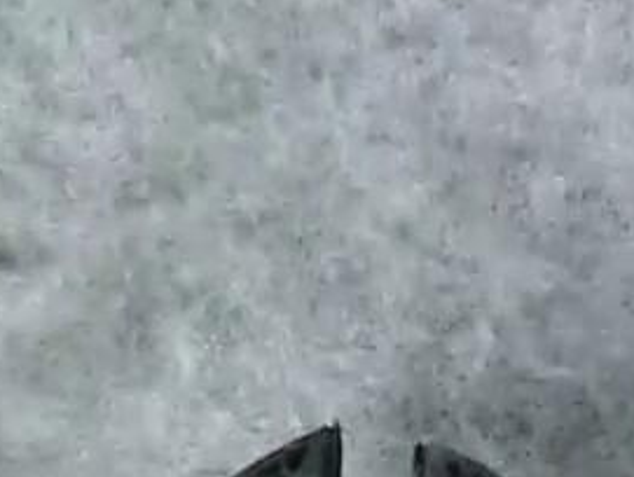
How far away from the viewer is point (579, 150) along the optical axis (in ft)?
0.495

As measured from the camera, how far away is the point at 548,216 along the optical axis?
0.150 meters

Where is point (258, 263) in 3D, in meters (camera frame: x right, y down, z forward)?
(-0.008, 0.004, 0.154)

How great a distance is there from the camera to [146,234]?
157 millimetres

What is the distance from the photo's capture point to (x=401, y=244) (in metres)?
0.152

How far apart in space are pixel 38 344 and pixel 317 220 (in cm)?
4.3

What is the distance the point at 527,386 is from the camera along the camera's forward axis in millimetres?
146

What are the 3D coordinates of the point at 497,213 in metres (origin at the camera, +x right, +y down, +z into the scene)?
(0.026, -0.004, 0.151)

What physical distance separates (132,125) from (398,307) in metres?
0.047

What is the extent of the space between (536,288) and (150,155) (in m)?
0.059

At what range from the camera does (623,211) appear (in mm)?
149

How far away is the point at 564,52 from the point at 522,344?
0.144 ft

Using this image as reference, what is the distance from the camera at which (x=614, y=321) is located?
0.146 m

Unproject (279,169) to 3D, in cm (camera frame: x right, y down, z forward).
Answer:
(-0.5, -1.0, 15.6)

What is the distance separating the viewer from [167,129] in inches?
6.27

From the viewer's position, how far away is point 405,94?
156 millimetres

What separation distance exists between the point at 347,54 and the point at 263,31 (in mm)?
13

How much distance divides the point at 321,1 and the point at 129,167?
0.122 feet
